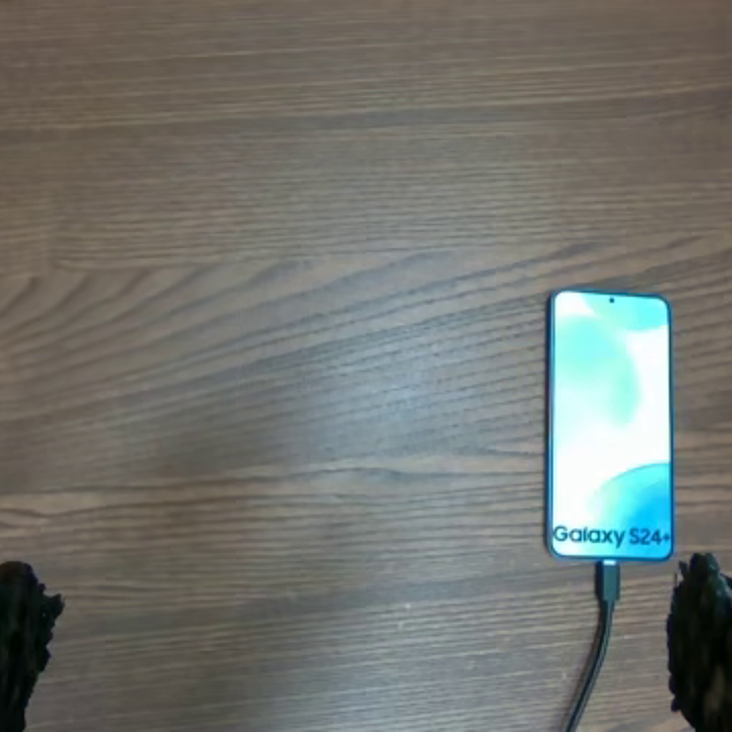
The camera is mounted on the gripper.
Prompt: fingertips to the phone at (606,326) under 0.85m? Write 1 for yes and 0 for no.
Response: 1

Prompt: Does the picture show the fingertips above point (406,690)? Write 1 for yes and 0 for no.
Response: 1

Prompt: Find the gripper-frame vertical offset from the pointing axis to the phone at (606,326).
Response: 0.081m down

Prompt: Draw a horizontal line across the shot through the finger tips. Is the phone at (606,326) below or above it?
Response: above

